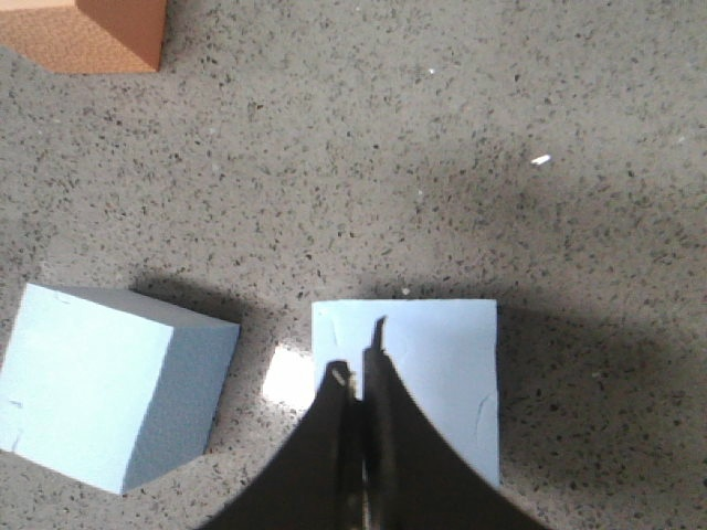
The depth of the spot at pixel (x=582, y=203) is 22.3 centimetres.
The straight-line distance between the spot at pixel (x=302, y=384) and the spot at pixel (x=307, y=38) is 15.8 centimetres.
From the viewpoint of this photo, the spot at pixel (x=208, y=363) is 22.2 centimetres away.
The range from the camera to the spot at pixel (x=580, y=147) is 22.6 centimetres.
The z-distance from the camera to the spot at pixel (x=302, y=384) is 23.6 centimetres.
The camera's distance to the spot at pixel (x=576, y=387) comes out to 21.5 centimetres.
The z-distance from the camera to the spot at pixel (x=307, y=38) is 25.5 centimetres.
